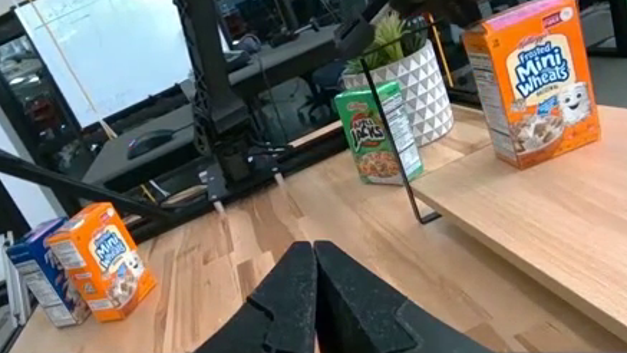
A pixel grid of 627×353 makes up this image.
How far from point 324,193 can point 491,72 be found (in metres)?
0.312

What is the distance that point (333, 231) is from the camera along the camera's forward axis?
21.41 inches

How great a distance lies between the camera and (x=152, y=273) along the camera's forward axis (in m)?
0.621

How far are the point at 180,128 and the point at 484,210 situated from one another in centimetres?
92.9

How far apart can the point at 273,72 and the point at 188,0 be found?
54.6cm

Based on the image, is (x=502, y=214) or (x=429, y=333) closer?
(x=429, y=333)

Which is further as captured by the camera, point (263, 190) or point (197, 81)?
point (263, 190)

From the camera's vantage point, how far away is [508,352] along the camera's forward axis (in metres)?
0.308

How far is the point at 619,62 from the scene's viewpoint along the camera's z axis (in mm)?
2911

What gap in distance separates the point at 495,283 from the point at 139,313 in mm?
389

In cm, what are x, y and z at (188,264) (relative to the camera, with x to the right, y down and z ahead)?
(-16.7, 11.8, 60.9)

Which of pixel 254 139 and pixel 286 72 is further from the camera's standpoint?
pixel 286 72

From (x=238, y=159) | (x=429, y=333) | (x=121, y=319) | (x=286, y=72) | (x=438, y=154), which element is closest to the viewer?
(x=429, y=333)

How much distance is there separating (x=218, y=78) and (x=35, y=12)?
2.550 meters

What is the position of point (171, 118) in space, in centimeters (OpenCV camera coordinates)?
(-41.3, -16.9, 132.1)

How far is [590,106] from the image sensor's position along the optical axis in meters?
0.402

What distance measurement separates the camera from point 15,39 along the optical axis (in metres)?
2.591

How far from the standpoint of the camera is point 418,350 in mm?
60

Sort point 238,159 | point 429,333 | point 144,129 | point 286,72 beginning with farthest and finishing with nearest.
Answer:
point 144,129, point 286,72, point 238,159, point 429,333

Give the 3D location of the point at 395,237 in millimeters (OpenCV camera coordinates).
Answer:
(82, 62, 483)

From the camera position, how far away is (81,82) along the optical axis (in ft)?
8.855

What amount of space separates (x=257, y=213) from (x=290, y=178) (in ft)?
0.352

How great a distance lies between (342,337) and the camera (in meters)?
0.078
